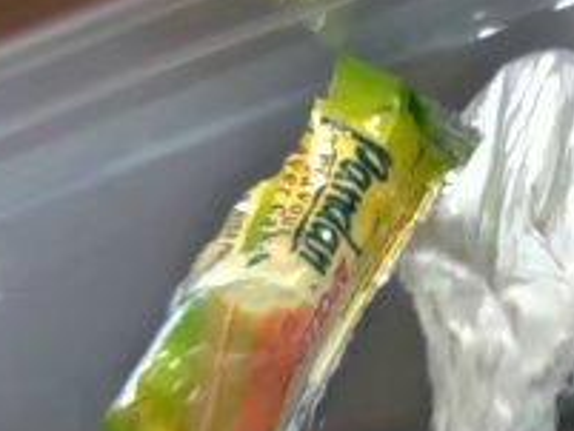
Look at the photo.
> does the camera sit more than 40 cm from point (486, 107)
A) No
B) Yes
A)
> Measure how far point (521, 301) and point (486, 107) are from each other.
A) 5.0 cm
B) 2.7 cm
A)
> Which is nearer to the camera, would you say: point (124, 298) or point (521, 301)?
A) point (124, 298)
B) point (521, 301)
B)
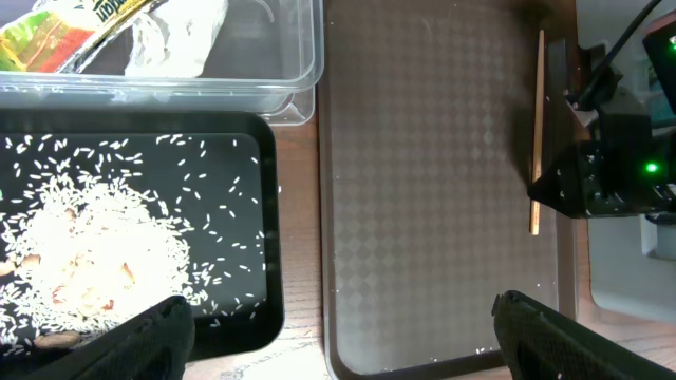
> does the camera sit more than 20 cm from point (199, 160)
A) No
B) Yes
B)
> Measure how far point (217, 21) and point (26, 253) are from each other.
A) 22.8 cm
B) 38.9 cm
A)
> Which is nearer to the camera, would you say: point (439, 268) or point (217, 21)?
A) point (217, 21)
B) point (439, 268)
A)
